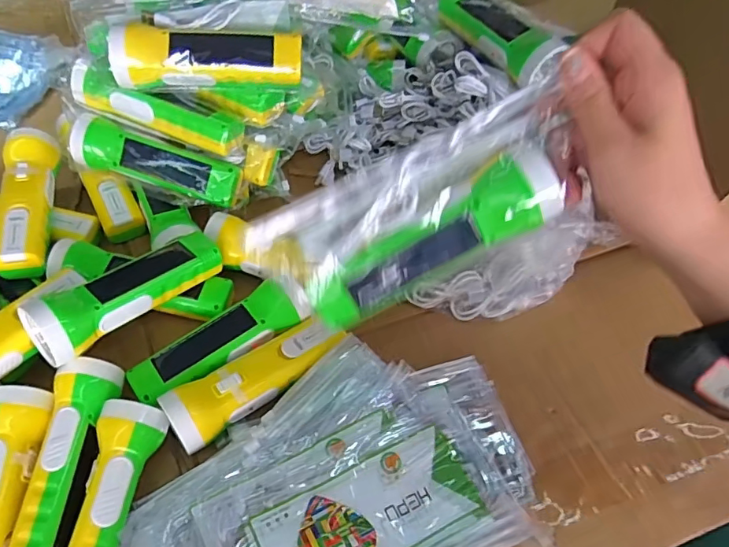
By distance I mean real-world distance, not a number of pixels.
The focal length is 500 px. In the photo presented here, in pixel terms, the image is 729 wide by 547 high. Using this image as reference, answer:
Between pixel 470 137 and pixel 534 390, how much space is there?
249 millimetres

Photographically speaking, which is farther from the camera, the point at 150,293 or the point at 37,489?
the point at 150,293

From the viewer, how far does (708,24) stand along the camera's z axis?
509 millimetres

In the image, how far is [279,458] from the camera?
35.9cm

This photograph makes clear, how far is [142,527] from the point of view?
32.1cm

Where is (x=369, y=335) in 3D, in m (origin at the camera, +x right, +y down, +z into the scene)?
(0.003, 0.064, 0.505)

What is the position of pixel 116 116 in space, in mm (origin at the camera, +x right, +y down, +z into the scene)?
(-246, -154, 490)

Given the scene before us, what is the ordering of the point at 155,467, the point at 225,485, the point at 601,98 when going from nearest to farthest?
the point at 601,98
the point at 225,485
the point at 155,467

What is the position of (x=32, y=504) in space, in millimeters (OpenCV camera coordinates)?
(-235, 163, 315)

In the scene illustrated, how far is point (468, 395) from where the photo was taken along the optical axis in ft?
1.456

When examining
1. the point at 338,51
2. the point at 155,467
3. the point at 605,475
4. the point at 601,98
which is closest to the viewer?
the point at 601,98

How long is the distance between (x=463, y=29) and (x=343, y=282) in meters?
0.411

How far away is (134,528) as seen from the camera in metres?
0.322

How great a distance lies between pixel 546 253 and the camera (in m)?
0.466

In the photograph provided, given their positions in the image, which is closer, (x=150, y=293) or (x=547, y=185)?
(x=547, y=185)

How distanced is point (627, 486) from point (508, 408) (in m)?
0.107

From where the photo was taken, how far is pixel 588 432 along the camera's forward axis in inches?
17.32

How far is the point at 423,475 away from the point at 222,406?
6.64 inches

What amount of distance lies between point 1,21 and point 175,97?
1.691 ft

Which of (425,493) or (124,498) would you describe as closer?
(124,498)

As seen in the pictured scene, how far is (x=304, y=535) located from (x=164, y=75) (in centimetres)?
41.2

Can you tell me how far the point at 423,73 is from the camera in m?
0.626

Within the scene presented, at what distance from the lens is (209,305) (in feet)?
1.458
